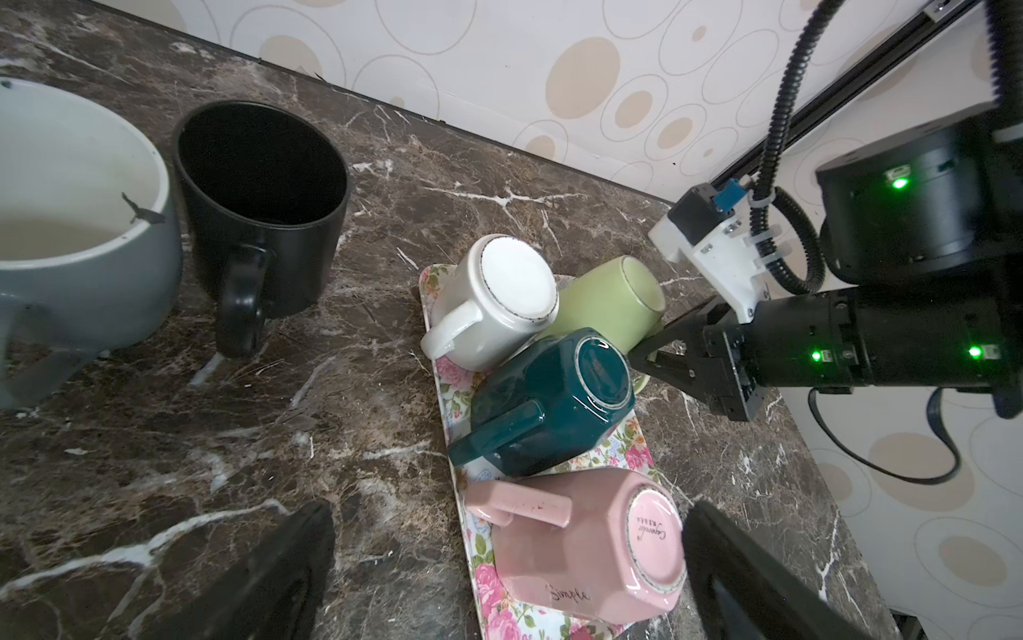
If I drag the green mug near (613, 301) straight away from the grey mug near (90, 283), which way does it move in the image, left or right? right
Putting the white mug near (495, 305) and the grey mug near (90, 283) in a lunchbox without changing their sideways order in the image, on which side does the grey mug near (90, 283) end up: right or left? left
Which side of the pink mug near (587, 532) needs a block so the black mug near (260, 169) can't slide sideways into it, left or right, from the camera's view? left
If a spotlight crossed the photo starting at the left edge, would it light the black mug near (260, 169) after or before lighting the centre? before
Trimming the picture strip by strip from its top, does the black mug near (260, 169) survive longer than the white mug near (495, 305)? no
